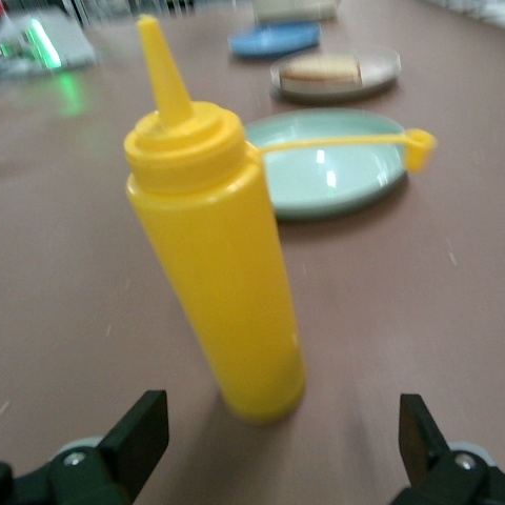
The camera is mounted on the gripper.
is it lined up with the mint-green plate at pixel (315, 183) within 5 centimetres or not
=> no
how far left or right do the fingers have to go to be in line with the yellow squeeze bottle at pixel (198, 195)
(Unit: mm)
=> left: 24 millimetres
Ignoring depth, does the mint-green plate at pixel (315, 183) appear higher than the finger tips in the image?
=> yes
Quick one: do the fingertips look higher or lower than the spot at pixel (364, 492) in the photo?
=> higher
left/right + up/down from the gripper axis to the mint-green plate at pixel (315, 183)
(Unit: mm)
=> right: 14 millimetres, up: 100 millimetres
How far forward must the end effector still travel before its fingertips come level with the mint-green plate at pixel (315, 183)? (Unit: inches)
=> 9.1 inches
